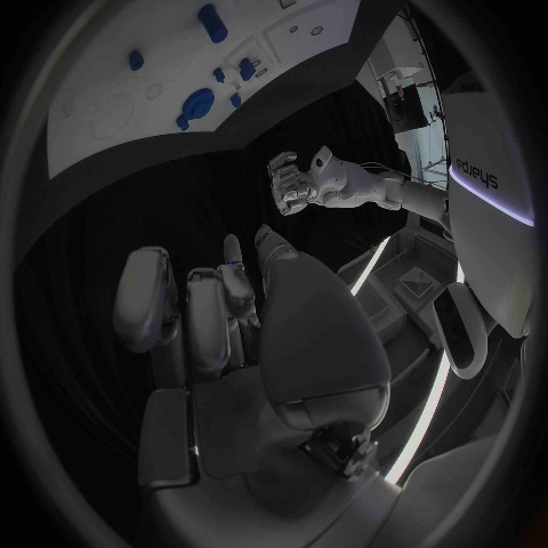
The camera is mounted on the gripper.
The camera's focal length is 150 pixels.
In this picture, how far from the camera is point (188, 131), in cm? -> 26.6 centimetres
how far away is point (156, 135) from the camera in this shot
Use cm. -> 19.6 centimetres
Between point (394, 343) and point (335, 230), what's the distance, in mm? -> 2048 millimetres
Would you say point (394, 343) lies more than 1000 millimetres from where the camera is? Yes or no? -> yes
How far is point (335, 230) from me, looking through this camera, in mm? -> 1142 millimetres
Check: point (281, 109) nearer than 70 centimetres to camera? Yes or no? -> yes
